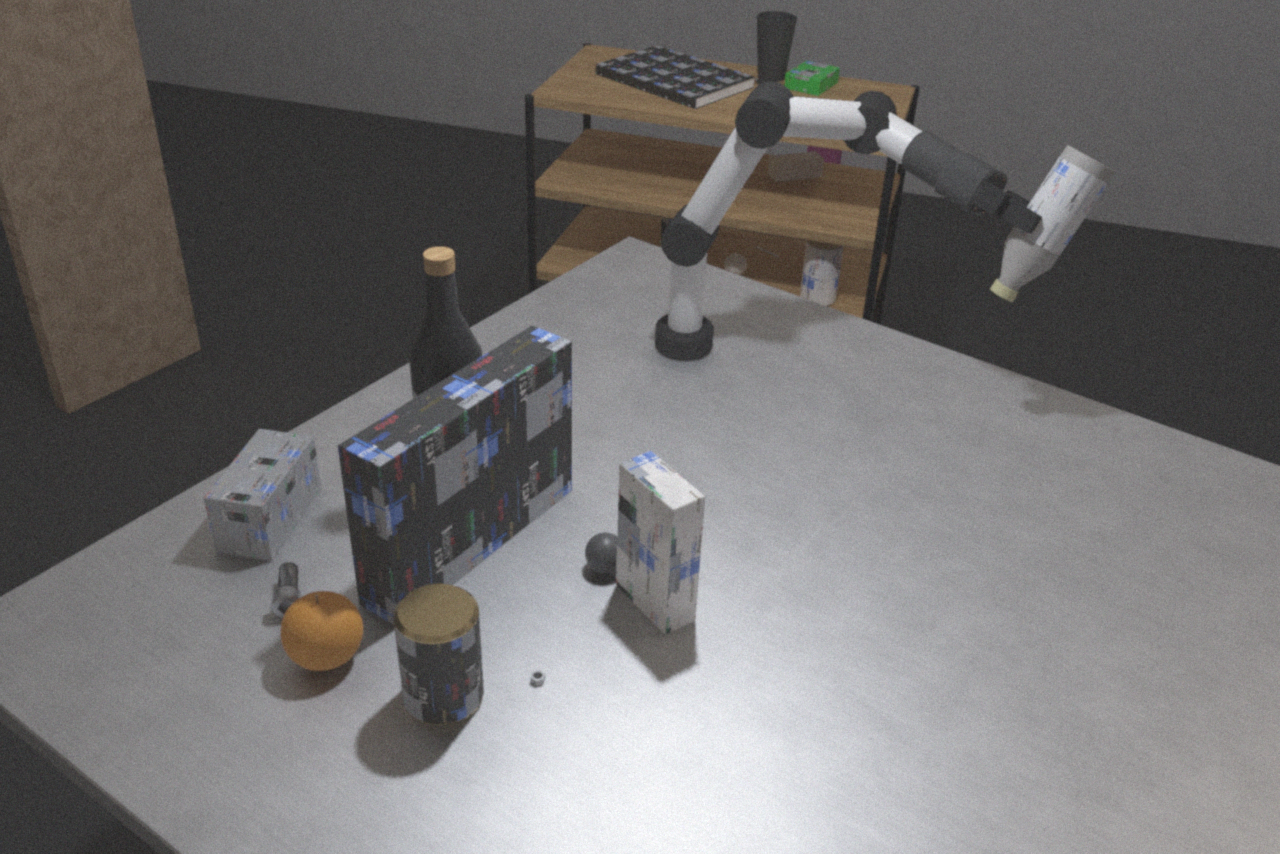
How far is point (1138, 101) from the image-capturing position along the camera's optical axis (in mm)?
3597

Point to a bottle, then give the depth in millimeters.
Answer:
(1056, 222), 1375 millimeters

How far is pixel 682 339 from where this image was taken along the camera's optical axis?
160.0 cm

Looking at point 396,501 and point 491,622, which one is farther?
point 491,622

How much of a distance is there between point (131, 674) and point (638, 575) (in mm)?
485

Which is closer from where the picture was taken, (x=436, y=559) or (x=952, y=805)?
(x=952, y=805)

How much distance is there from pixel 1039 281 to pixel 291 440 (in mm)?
2671

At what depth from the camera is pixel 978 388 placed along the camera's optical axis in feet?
5.206

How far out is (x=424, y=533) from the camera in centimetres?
117.1

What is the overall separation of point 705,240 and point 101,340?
5.962ft

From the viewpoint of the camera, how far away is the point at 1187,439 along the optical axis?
1.505 meters

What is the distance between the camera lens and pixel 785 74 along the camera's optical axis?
2221mm

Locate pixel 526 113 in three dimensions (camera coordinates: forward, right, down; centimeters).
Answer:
(212.5, -19.9, -54.9)

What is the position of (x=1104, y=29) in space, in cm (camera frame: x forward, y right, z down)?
(351.7, 134.7, -115.2)

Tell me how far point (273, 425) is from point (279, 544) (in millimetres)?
1563

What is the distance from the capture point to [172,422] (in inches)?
108.77

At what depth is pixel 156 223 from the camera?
2780 millimetres

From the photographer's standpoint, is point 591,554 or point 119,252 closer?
point 591,554

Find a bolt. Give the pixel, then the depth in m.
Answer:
(285,589), 1.187 m
